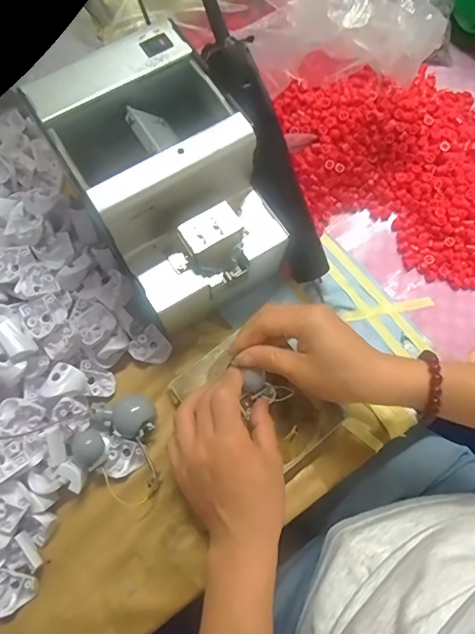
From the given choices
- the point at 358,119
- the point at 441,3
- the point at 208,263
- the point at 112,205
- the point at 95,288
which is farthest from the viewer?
the point at 441,3

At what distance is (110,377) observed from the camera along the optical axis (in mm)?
401

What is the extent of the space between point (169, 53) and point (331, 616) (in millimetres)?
434

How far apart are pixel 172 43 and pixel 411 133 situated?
253 millimetres

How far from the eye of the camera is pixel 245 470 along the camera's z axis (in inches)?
11.76

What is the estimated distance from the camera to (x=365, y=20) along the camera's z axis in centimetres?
34.4

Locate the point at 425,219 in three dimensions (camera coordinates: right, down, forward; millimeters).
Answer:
(185, -96, 449)

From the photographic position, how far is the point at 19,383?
0.374 metres

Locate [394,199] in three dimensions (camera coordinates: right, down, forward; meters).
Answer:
(0.159, -0.119, 0.460)

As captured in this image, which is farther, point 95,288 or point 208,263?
point 95,288

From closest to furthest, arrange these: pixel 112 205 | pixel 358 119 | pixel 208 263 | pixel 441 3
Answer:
pixel 112 205, pixel 208 263, pixel 358 119, pixel 441 3

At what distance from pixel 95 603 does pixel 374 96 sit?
531 millimetres

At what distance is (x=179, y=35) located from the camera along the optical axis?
1.136 feet

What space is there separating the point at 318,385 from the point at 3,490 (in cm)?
24.6

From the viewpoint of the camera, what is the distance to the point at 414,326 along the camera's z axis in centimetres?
42.2

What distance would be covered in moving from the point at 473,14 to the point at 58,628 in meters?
0.730

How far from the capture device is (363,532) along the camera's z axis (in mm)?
365

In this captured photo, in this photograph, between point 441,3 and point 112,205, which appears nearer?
point 112,205

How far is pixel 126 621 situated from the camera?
349mm

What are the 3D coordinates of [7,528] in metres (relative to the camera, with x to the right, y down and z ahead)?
(-0.171, 0.157, 0.337)

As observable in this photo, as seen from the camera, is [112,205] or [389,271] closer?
[112,205]

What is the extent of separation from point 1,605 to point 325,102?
52.7cm

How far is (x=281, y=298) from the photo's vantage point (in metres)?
0.444
